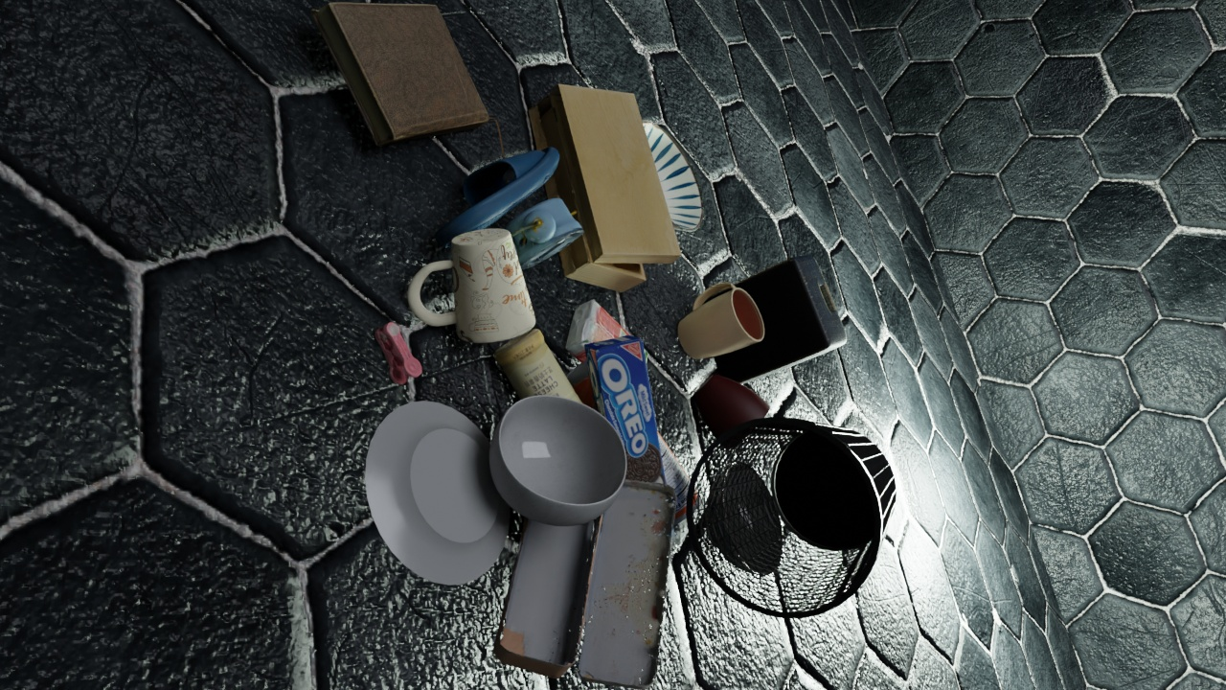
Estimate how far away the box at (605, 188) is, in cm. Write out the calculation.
Endpoints: (567, 84), (622, 292)
Real size: about 28.0 cm
Size in the image = sqrt((622 - 567)^2 + (292 - 84)^2) = 215 px
Focal length: about 880 px
Distance = focal length * real size / size in the image = 880 * 28.0 / 215 = 114.6 cm
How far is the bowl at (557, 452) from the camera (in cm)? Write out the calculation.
Endpoints: (489, 458), (626, 458)
Real size: about 13.3 cm
Size in the image = 626 - 489 = 137 px
Distance = focal length * real size / size in the image = 880 * 13.3 / 137 = 85.4 cm
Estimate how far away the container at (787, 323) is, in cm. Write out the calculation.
Endpoints: (715, 362), (839, 315)
Real size: about 19.7 cm
Size in the image = sqrt((839 - 715)^2 + (362 - 315)^2) = 133 px
Distance = focal length * real size / size in the image = 880 * 19.7 / 133 = 130.3 cm
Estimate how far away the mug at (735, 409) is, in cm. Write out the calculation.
Endpoints: (711, 375), (756, 419)
Real size: about 9.0 cm
Size in the image = sqrt((756 - 711)^2 + (419 - 375)^2) = 63 px
Distance = focal length * real size / size in the image = 880 * 9.0 / 63 = 125.7 cm
